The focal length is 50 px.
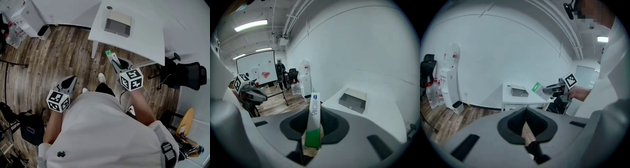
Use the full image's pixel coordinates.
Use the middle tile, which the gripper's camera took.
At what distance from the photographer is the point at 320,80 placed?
1.220 meters

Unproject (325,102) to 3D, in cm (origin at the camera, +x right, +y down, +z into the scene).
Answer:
(9.9, 18.9, 46.4)

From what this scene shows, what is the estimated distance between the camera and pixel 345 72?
714 millimetres

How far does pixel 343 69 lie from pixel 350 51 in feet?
0.996

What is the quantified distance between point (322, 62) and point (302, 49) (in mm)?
1014

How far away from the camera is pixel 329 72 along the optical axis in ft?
3.130

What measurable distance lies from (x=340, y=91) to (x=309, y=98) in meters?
1.010

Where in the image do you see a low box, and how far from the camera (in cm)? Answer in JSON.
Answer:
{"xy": [352, 99], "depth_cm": 41.7}

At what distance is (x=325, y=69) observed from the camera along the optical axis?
3.371ft

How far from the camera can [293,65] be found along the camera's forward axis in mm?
2411

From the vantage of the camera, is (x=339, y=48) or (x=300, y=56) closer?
(x=339, y=48)

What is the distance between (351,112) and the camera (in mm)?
311

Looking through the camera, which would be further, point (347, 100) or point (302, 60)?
point (302, 60)

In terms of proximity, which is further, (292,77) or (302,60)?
(292,77)

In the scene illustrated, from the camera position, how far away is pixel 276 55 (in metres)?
3.106

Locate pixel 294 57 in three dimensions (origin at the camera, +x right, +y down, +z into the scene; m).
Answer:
(-0.999, -1.276, 2.129)

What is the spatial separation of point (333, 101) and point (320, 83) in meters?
0.785

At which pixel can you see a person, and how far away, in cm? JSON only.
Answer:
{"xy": [284, 80], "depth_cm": 208.8}

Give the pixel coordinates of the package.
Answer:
[314, 121]

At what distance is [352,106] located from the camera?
0.322 metres
